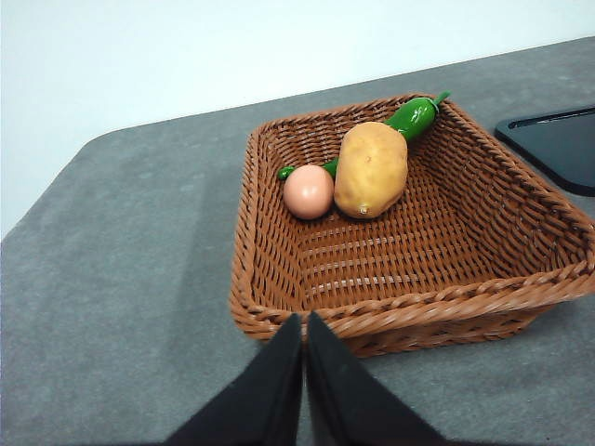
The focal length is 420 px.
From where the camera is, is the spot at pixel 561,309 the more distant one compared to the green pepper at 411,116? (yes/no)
No
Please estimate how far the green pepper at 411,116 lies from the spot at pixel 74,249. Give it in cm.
34.1 cm
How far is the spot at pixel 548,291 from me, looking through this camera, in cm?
19.3 cm
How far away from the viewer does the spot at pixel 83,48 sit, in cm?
62.5 cm
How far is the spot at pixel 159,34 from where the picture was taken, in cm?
62.9 cm
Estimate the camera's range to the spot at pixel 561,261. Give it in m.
0.223 m
